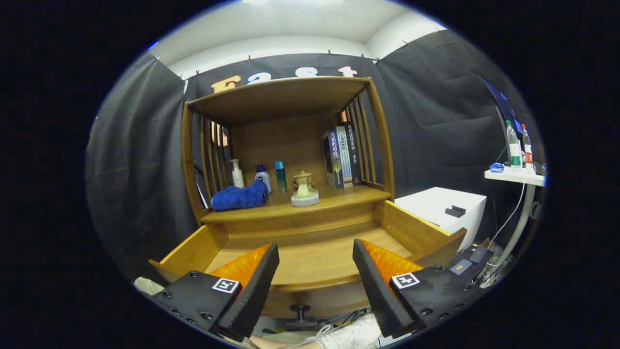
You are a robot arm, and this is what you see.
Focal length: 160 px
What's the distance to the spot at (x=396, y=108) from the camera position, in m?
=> Its depth is about 1.17 metres.
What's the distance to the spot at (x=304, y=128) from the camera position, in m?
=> Its depth is about 0.72 metres.
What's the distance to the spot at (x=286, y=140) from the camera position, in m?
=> Its depth is about 0.71 metres.
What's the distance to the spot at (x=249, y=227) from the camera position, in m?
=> Its depth is about 0.46 metres.
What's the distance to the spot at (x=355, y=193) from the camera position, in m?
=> Its depth is about 0.48 metres.
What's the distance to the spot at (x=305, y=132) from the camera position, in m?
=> Its depth is about 0.72 metres.
